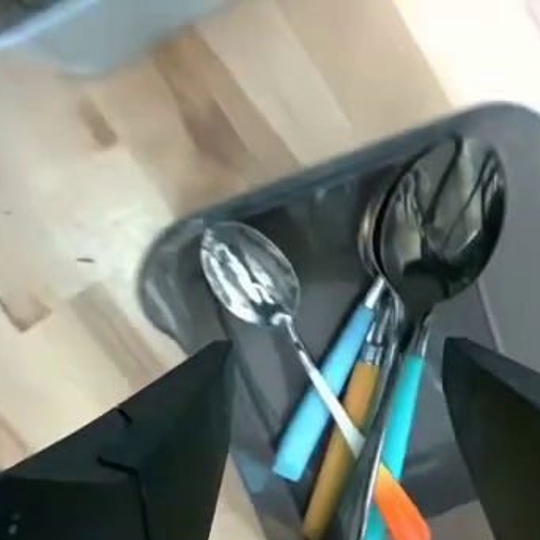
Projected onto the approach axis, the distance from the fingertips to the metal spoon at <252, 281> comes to one hundred seven millimetres.
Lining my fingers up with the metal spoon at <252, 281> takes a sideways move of thirty-one millimetres to the left.
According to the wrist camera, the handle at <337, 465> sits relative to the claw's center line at one hundred ten millimetres down.
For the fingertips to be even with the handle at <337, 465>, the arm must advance ninety-nine millimetres.
